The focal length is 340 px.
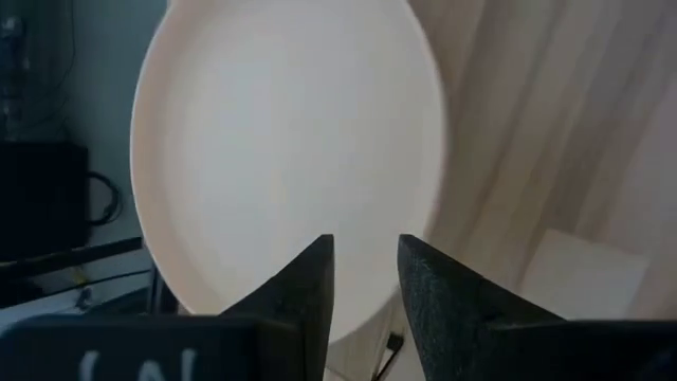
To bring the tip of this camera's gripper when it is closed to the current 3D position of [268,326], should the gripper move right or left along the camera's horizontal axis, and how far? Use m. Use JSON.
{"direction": "left", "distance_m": 0.019}

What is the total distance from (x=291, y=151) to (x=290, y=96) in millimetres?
30

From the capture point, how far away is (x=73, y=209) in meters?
1.432

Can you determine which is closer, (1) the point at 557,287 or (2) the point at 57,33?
(1) the point at 557,287

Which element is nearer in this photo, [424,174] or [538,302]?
[424,174]

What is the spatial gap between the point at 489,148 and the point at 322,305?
0.468ft

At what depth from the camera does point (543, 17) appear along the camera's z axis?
0.163m

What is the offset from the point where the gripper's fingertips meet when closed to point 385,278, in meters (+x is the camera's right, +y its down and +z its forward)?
(0.012, 0.023, 0.061)

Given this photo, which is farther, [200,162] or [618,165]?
[200,162]

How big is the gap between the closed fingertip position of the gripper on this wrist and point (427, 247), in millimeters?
21

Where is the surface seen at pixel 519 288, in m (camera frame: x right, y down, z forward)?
(0.097, 0.051, 0.185)

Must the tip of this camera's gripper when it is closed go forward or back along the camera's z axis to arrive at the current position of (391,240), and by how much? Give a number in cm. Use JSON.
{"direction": "forward", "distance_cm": 5.8}

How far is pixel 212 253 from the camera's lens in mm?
233

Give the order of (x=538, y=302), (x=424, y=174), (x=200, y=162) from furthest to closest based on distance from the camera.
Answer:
(x=200, y=162)
(x=538, y=302)
(x=424, y=174)

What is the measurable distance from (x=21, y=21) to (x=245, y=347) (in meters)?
2.112

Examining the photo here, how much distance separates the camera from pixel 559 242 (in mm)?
173

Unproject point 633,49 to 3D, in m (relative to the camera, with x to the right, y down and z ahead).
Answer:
(0.129, -0.064, 0.150)

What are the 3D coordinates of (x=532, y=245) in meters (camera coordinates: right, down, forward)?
(0.101, 0.027, 0.179)

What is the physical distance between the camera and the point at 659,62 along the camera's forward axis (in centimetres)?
14.6

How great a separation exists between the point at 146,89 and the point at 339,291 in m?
0.179

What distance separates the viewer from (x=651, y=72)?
0.148 metres

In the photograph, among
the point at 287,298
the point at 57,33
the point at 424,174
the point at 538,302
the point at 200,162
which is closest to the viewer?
the point at 287,298

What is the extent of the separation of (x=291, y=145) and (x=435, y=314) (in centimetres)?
13.4

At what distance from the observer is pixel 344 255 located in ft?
0.595

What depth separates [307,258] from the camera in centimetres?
8.6

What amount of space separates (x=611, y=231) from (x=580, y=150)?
41 mm

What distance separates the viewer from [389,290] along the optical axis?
6.71 inches
